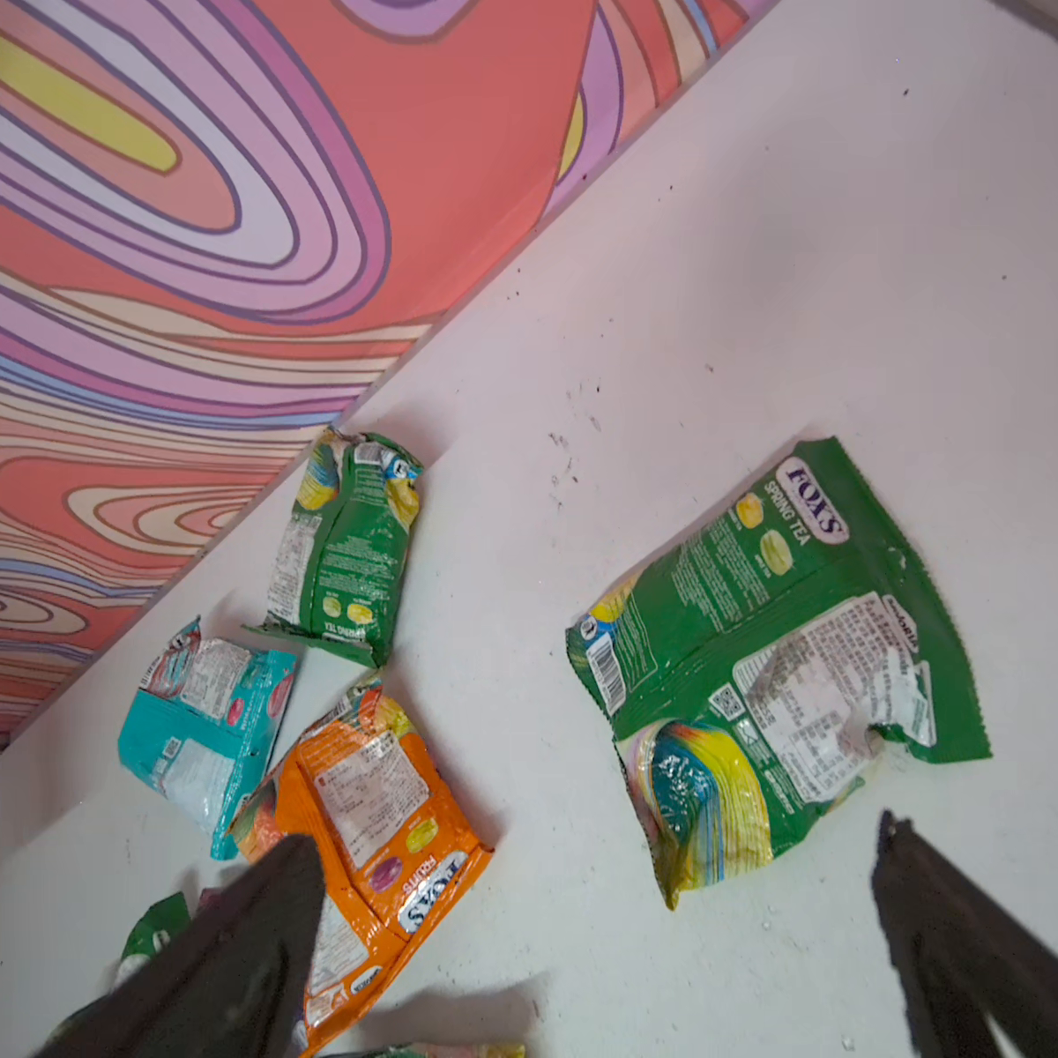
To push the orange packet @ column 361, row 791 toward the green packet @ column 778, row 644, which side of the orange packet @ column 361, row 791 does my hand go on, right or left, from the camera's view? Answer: left
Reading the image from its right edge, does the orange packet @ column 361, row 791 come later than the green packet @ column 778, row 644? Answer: yes
